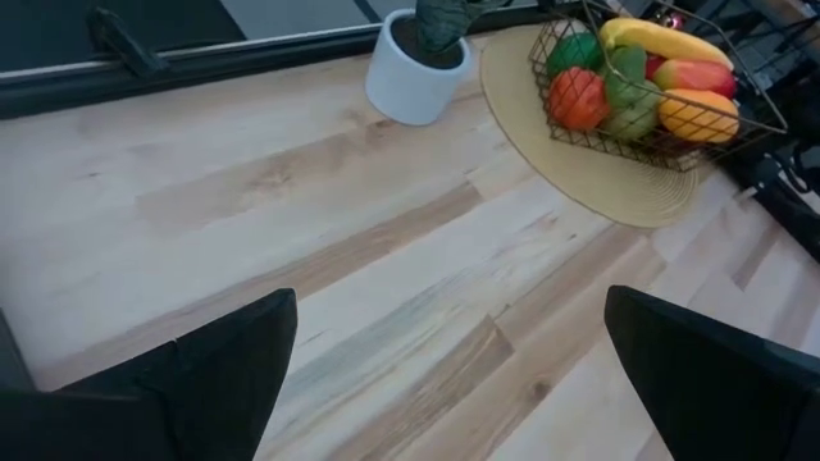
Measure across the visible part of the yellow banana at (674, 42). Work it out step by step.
Physical span ≈ 15.3 cm
Edge pixels: (601, 29), (721, 51)
Span in pixels = sqrt((721 - 601)^2 + (51 - 29)^2) = 122 px
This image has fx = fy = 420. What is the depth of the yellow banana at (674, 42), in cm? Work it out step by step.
Depth = focal length * physical span / span in pixels = 420 * 15.3 / 122 = 52.7 cm
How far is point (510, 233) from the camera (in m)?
0.43
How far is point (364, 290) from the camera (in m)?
0.34
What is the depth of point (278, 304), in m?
0.10
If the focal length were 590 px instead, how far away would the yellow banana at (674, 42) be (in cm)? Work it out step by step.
Depth = focal length * physical span / span in pixels = 590 * 15.3 / 122 = 74.0 cm
